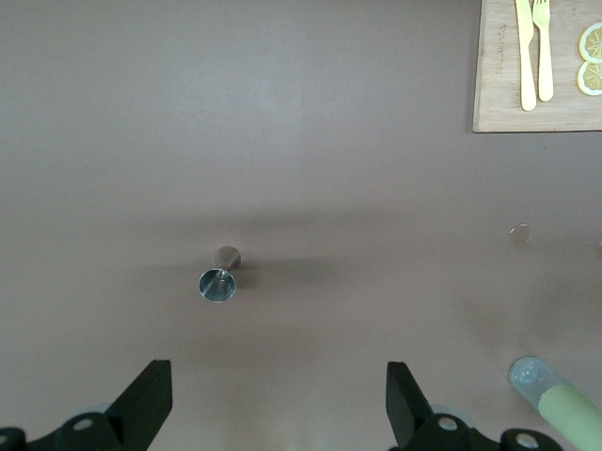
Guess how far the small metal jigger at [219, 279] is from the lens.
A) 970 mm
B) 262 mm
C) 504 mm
C)
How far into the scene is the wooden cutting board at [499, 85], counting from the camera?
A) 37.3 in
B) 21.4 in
B)
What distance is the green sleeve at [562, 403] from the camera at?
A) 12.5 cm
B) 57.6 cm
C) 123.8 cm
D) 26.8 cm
B)
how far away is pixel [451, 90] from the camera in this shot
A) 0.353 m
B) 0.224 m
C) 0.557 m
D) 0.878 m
C)
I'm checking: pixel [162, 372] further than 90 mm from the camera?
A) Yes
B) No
A)
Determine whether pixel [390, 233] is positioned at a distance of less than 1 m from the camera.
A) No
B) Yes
B)
